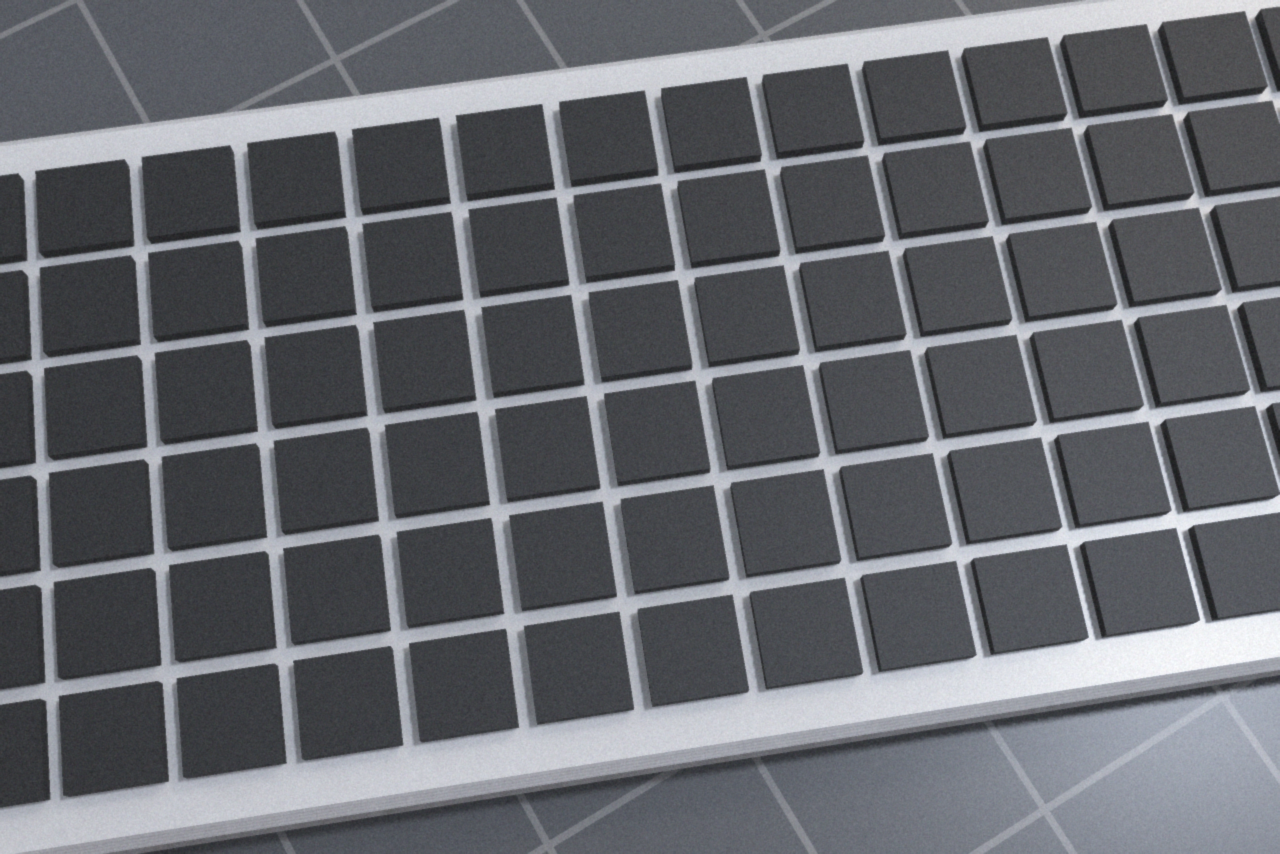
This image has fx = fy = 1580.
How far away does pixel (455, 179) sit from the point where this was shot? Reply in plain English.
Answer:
Pixel (455, 179) has a depth from the camera of 28.8 cm.
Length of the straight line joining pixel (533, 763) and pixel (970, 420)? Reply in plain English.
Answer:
Straight-line distance, pixel (533, 763) to pixel (970, 420): 9.4 cm.
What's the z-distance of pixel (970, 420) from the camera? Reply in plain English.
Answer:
The distance between the lens and pixel (970, 420) is 27.2 cm.
